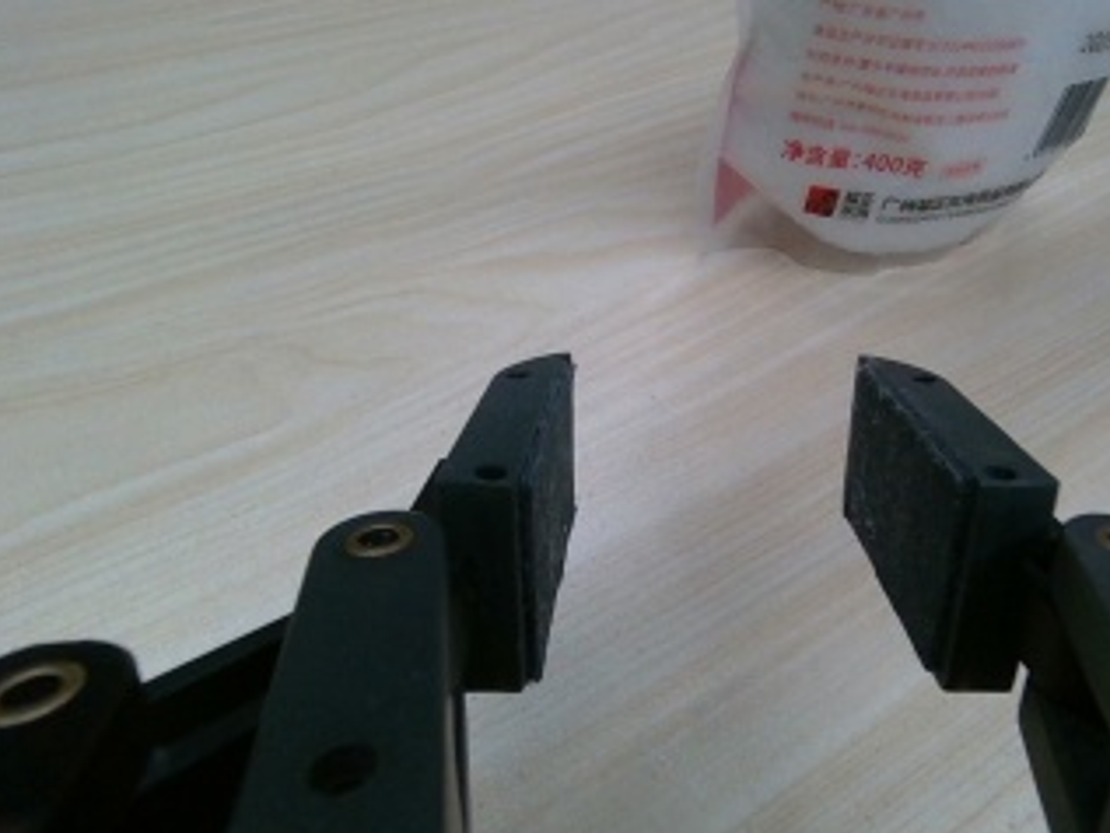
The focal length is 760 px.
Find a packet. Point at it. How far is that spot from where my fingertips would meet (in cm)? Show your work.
Where the fingertips would meet: pixel (698, 387), depth ≈ 10.8 cm
Packet: pixel (905, 110), depth ≈ 18.3 cm
Forward = object depth - fingertip depth = 18.3 - 10.8 = 7.5 cm
Right of the fingertips ≈ 5.3 cm
Down from the fingertips ≈ -7.0 cm
Straight-line distance = sqrt(forward^2 + right^2 + down^2) = sqrt(7.5^2 + 5.3^2 + (-7.0)^2) = 11.5 cm
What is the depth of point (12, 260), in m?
0.194
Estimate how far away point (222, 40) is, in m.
0.267
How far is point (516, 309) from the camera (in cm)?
20.2
